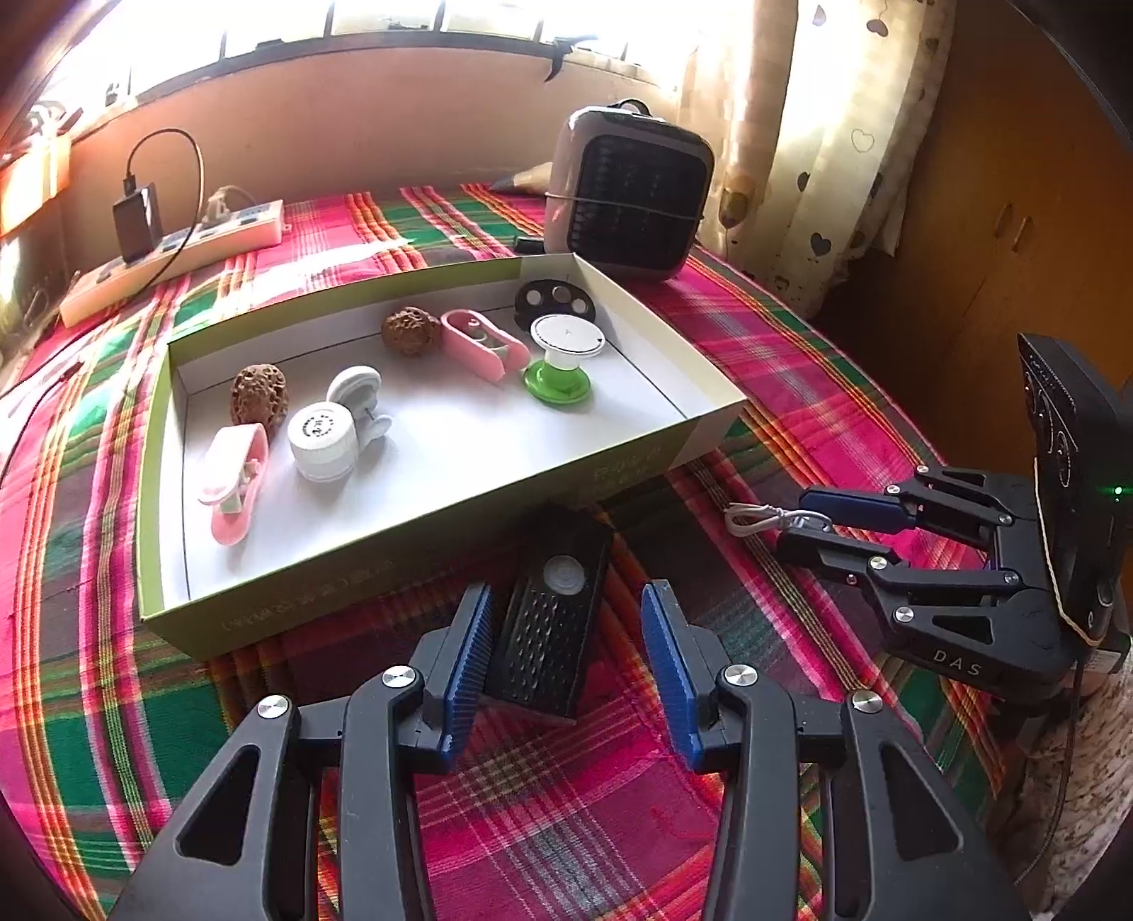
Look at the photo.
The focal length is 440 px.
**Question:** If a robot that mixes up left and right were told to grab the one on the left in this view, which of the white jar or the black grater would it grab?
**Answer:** The black grater.

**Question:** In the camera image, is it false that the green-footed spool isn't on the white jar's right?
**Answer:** Yes.

